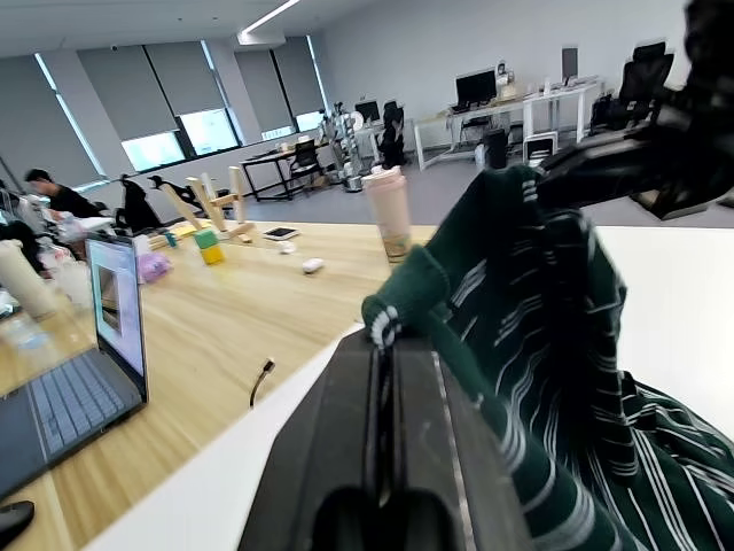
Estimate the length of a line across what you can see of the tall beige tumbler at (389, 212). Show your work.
Real size: about 6.7 cm
Opposite edges: (375, 218), (407, 207)
Apparent size = sqrt((407 - 375)^2 + (218 - 207)^2) = 34 px
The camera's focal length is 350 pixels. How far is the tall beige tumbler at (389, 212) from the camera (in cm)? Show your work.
Distance from the camera = focal length * real size / apparent size = 350 * 6.7 / 34 = 69.0 cm
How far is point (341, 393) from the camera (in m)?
0.068
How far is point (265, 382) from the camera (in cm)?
47.2
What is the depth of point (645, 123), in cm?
18.1
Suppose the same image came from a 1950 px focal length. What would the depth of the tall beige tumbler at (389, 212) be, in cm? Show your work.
Distance from the camera = focal length * real size / apparent size = 1950 * 6.7 / 34 = 384.3 cm
